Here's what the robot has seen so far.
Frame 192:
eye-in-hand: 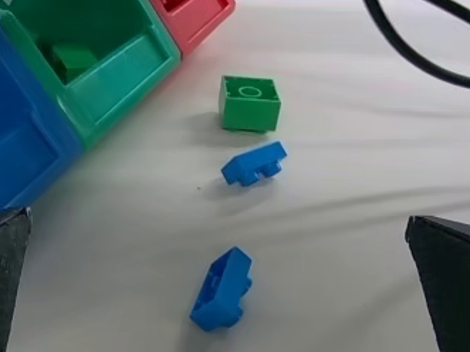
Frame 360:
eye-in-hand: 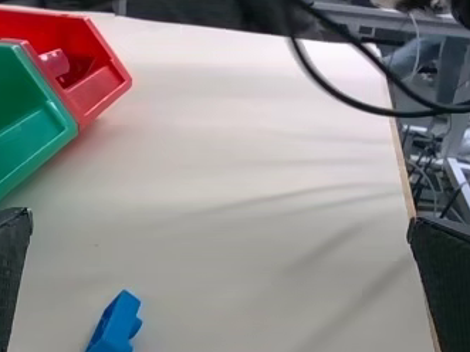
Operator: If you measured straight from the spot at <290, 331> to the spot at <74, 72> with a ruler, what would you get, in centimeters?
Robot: 30.3 cm
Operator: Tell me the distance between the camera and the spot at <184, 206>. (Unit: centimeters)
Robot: 34.5 cm
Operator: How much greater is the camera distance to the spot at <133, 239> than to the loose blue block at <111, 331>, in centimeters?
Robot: 9.4 cm
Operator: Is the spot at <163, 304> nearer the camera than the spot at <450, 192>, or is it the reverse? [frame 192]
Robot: the spot at <163, 304>
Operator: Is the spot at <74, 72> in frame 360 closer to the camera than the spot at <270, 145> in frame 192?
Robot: no
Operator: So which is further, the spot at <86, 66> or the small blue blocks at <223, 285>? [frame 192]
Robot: the spot at <86, 66>
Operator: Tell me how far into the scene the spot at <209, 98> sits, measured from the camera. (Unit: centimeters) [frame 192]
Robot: 37.4 cm
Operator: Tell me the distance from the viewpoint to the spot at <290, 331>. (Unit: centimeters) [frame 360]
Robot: 25.0 cm
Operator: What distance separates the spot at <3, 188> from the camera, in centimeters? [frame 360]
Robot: 27.7 cm
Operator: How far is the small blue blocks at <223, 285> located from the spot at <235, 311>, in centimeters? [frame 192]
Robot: 1.0 cm
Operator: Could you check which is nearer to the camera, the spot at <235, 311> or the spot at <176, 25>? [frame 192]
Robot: the spot at <235, 311>
